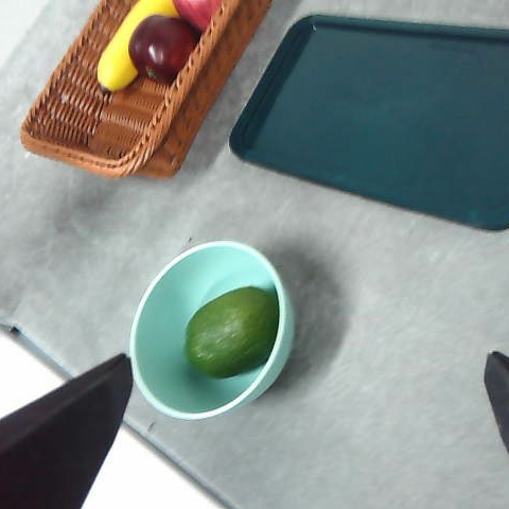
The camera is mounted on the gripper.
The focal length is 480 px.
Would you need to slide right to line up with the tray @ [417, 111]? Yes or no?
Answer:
Yes.
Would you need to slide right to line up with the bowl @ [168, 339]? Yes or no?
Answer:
No.
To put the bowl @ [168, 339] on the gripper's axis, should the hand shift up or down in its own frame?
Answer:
down
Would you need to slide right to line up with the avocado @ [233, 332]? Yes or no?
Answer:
No.
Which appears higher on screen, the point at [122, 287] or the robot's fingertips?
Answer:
The point at [122, 287].
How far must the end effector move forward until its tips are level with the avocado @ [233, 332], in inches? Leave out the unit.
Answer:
7.1
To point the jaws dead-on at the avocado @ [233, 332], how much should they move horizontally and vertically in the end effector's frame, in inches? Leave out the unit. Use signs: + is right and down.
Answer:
[-2.0, 3.8]
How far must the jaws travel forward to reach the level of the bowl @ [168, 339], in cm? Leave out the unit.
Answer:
20.3
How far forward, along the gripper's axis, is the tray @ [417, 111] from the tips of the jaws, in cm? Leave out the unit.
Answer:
28.9
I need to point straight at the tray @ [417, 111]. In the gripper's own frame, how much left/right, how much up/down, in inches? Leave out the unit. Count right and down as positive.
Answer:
[3.4, -1.5]
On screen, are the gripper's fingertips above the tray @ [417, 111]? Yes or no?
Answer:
No.
